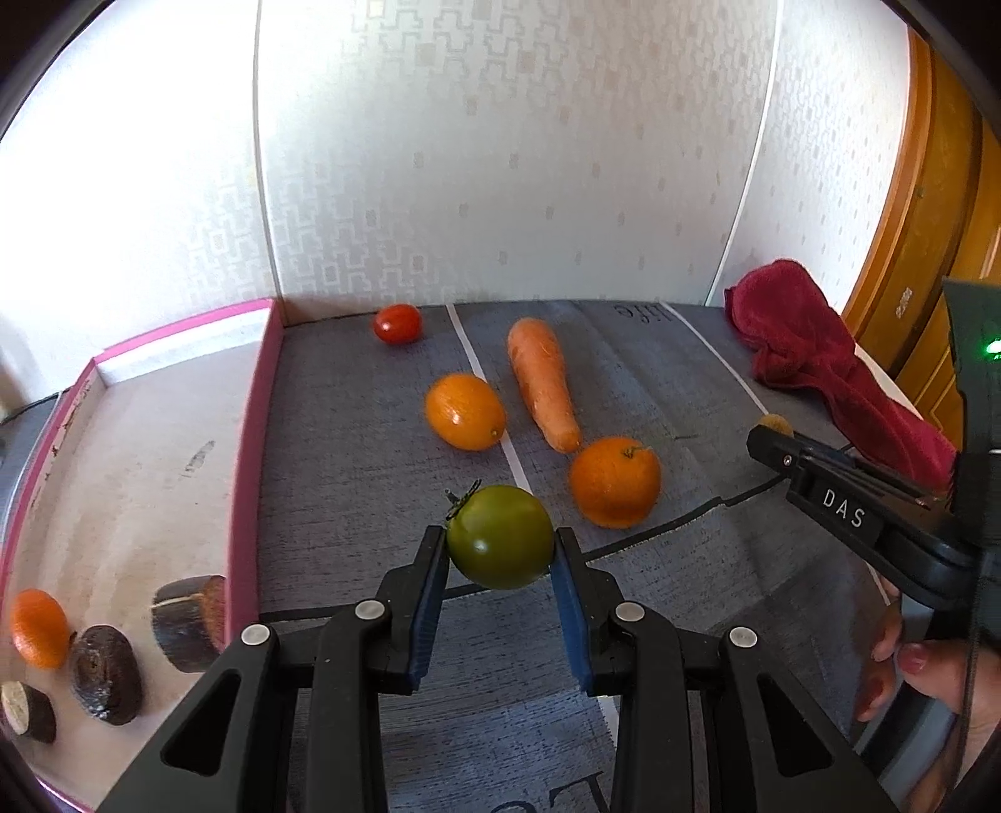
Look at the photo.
Sorting objects by depth in ascending order, with depth measured from the camera, which comes last, the green tomato at x=500, y=537 or the carrot?
Answer:
the carrot
If you moved straight from the lens to each object at the same pace, which trip, to the green tomato at x=500, y=537 or the carrot, would be slower?
Answer:
the carrot
Suppose the image is mirrored across its vertical midline. Is the pink-edged box at x=248, y=438 then right or left of centre?
Answer:
right
Sliding a ruler held flat across the picture from its bottom edge upward, which of the red cherry tomato at x=396, y=324 or the green tomato at x=500, y=537 does the ruler reach first?
Answer:
the green tomato
